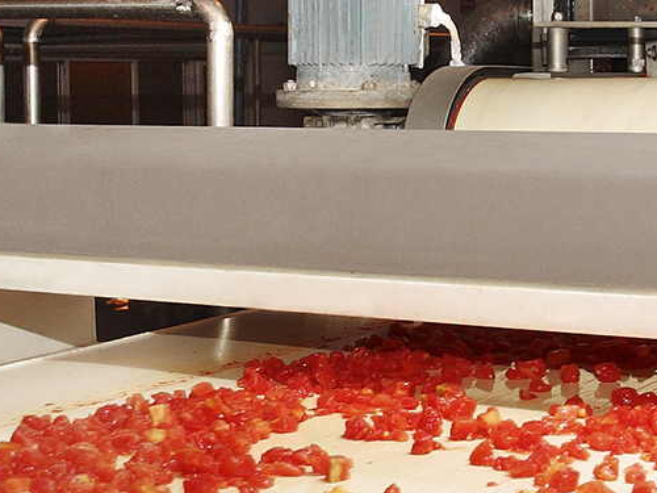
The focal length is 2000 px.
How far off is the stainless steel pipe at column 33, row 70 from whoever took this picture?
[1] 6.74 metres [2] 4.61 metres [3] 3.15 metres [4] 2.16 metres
2
